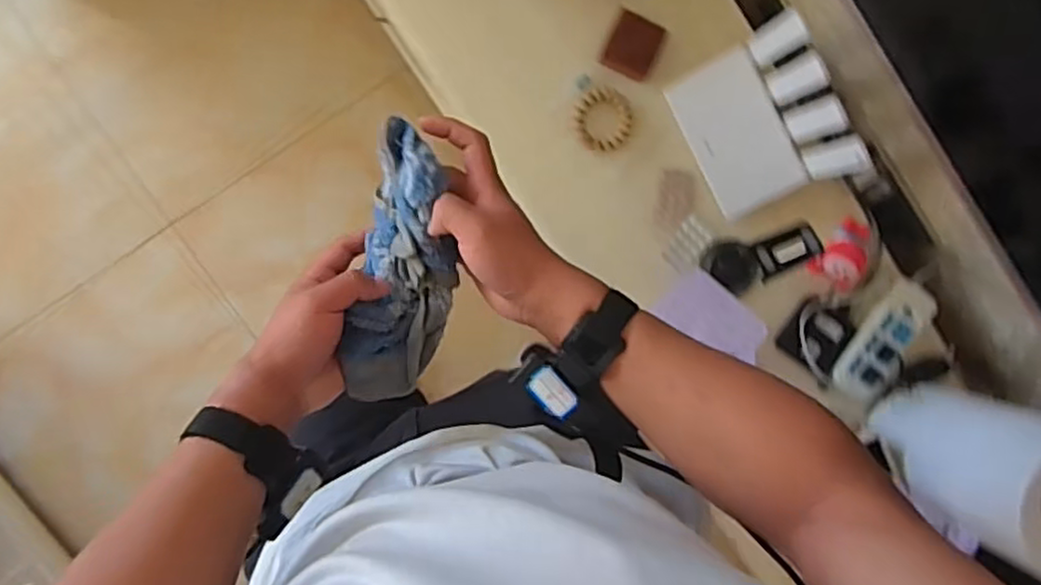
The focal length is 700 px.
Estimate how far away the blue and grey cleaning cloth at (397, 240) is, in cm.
54.0
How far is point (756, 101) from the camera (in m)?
0.937
